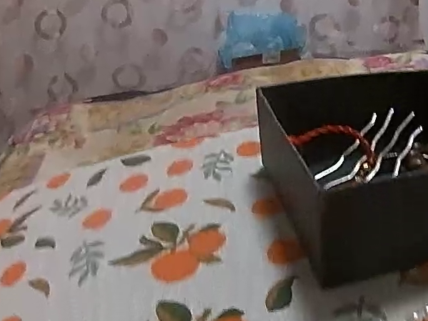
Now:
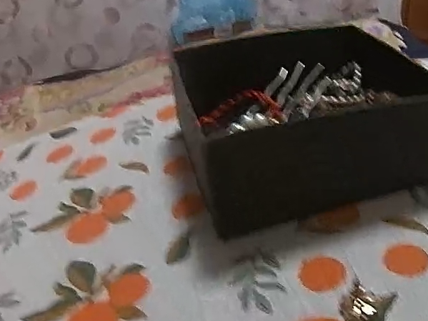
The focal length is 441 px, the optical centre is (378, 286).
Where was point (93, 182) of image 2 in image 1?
[176, 217]
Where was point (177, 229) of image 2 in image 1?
[275, 275]
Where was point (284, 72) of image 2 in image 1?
[376, 118]
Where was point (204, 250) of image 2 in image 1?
[306, 298]
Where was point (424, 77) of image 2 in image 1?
out of view
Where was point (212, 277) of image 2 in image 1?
out of view
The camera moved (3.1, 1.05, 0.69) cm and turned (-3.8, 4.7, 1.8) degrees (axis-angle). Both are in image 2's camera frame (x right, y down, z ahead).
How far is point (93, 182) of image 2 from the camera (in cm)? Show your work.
Same point in image 1: (176, 217)
Lens distortion: too large to triangulate
Depth ≈ 22.1 cm
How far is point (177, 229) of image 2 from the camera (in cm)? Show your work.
Same point in image 1: (275, 275)
Lens distortion: too large to triangulate
Depth ≈ 20.1 cm
